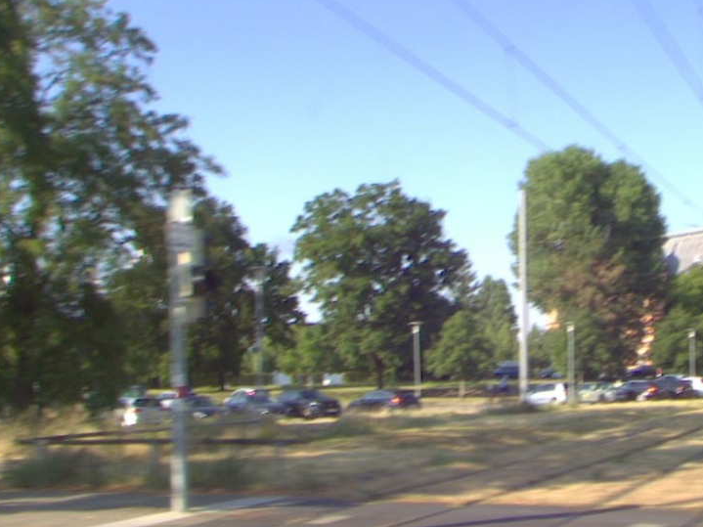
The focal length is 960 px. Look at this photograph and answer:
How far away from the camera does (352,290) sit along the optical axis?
232ft

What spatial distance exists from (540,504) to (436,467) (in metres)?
5.23

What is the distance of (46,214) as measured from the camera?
25.9 m

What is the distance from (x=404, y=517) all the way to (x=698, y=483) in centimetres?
547

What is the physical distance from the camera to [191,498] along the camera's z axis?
14.0 metres

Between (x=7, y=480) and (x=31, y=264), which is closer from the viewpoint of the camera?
(x=7, y=480)

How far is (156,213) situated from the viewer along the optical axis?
30.8 m

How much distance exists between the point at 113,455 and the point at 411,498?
285 inches

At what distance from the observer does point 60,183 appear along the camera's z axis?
27613mm

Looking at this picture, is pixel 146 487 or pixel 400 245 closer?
pixel 146 487

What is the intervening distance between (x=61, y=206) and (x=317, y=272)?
49.4 metres

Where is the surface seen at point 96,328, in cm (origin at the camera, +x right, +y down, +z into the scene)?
(-732, 192, 2942)

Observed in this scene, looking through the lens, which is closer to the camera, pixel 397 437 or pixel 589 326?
pixel 397 437

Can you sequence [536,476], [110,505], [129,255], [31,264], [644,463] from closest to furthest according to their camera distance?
[110,505] → [536,476] → [644,463] → [31,264] → [129,255]

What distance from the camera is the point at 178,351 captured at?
81.8 meters

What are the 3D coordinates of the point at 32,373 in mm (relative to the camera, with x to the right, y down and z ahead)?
(-8814, 3089, 28369)

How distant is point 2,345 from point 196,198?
22.5ft

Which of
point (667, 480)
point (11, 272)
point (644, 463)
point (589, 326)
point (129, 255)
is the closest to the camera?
point (667, 480)

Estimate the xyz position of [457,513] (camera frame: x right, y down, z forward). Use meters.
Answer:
(1.30, 2.96, 11.54)

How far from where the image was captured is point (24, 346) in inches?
1057

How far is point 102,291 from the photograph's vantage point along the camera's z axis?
28.0 m

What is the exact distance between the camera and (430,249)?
7974 cm

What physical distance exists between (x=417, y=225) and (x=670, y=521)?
6668 centimetres
